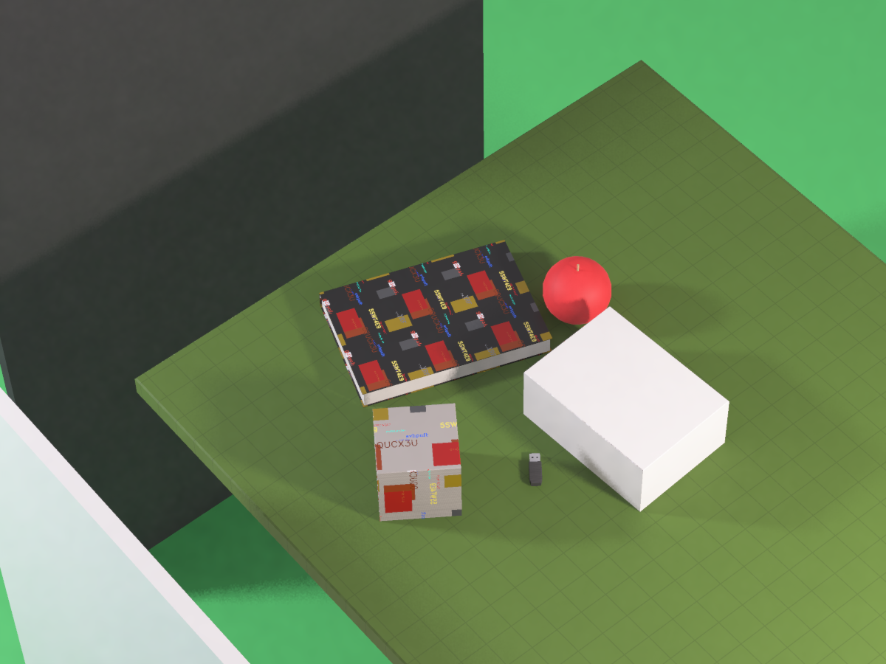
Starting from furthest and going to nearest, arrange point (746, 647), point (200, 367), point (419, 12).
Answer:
point (419, 12), point (200, 367), point (746, 647)

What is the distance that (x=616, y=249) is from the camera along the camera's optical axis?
330.1cm

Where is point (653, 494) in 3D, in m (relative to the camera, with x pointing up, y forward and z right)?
(-0.181, 3.066, 0.235)

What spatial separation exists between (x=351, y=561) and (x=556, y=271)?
1.413 ft

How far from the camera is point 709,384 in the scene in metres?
3.176

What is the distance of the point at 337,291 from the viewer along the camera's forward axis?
3.235 m

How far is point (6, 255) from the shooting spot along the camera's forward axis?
11.276 feet

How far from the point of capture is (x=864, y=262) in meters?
3.283

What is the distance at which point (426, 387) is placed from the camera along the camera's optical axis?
3.177 meters

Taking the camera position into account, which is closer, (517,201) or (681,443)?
(681,443)

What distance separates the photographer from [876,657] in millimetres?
2949

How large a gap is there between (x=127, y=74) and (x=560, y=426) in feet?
2.366

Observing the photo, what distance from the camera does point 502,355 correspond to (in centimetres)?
318.2

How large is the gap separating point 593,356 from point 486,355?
0.139 metres

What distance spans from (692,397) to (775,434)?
0.419ft

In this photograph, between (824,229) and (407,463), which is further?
(824,229)

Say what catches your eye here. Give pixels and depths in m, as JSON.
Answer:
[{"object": "plug", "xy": [535, 470], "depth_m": 3.096}]

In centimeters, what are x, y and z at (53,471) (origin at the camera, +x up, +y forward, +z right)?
(-14.5, 284.5, -40.3)
